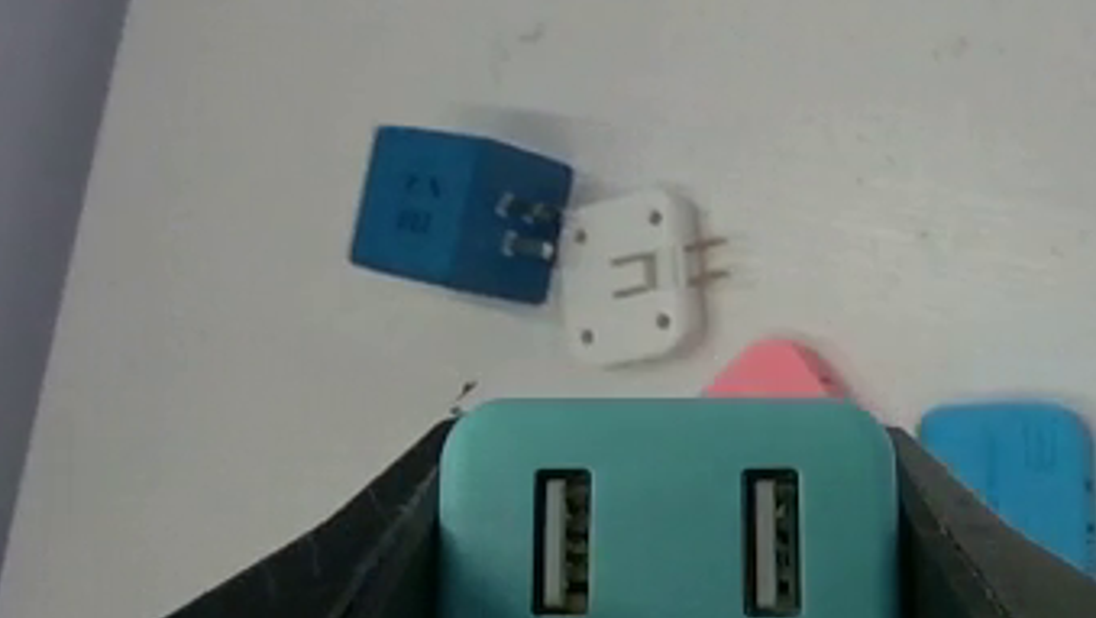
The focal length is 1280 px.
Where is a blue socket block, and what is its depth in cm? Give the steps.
Location: (457, 215)
Edges: (362, 190), (558, 233)
Apparent size = sqrt((558 - 362)**2 + (233 - 190)**2) = 201 px
Actual size ~ 7.9 cm
Distance from the camera = focal length * actual size / apparent size = 1280 * 7.9 / 201 = 50.3 cm
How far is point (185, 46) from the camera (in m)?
0.687
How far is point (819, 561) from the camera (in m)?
0.109
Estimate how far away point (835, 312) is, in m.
0.451
